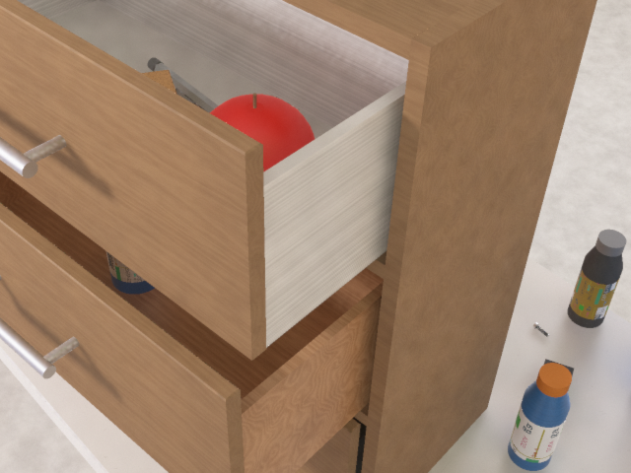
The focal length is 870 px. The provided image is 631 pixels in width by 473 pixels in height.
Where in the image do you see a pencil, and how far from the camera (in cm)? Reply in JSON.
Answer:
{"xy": [184, 87], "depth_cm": 70.0}

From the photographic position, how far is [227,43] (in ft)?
2.36

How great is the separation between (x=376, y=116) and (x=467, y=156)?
0.10 metres

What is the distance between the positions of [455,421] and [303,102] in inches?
14.10

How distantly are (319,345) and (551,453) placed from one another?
38.5cm

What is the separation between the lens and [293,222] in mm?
474

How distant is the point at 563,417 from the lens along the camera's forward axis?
0.81m

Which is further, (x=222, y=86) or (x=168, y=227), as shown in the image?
(x=222, y=86)

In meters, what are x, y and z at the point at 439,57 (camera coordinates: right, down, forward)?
(0.066, -0.096, 0.465)

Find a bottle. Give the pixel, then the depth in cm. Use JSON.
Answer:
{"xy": [597, 280], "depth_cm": 95.5}

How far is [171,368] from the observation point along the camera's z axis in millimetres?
540

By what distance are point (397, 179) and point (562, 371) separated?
14.41 inches

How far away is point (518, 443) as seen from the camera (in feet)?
2.79

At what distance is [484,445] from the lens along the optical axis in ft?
2.90

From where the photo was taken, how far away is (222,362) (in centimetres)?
72.1

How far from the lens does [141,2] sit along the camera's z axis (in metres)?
0.77

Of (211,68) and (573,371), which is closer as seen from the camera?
(211,68)

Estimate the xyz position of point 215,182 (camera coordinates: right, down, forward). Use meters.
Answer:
(-0.050, -0.027, 0.438)
